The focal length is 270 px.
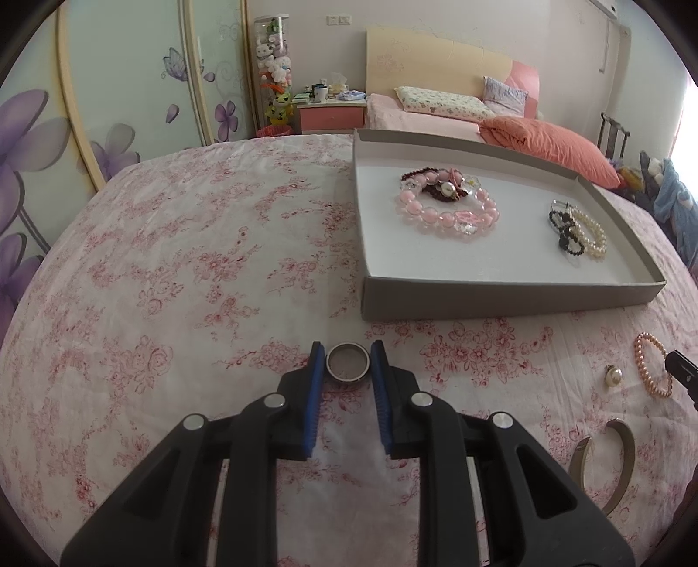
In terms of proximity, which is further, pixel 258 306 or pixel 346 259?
pixel 346 259

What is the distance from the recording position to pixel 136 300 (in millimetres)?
148

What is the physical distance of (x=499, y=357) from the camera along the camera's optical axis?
0.128m

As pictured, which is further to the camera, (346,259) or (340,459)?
(346,259)

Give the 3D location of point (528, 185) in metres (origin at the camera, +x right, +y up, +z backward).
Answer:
(0.220, 0.121, -0.256)

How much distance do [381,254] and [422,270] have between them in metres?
0.029

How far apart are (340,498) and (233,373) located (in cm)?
8.0

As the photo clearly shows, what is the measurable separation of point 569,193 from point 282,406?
40.6cm

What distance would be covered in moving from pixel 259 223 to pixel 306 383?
146 mm

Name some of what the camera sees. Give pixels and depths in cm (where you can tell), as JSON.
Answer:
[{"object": "grey cardboard tray", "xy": [502, 297], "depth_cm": 12.4}, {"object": "silver ring", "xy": [348, 362]}, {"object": "bed", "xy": [175, 262], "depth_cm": 17.1}]

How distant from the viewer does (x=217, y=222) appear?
0.656 ft

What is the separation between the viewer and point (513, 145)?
0.937 meters

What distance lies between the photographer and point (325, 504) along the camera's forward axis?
84 mm

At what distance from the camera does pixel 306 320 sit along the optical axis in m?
0.143

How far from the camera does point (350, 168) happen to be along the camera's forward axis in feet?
0.845

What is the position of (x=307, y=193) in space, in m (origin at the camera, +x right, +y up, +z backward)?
(-0.036, 0.079, -0.224)

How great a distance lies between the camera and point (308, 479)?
3.61 inches

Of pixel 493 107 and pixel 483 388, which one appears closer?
pixel 483 388
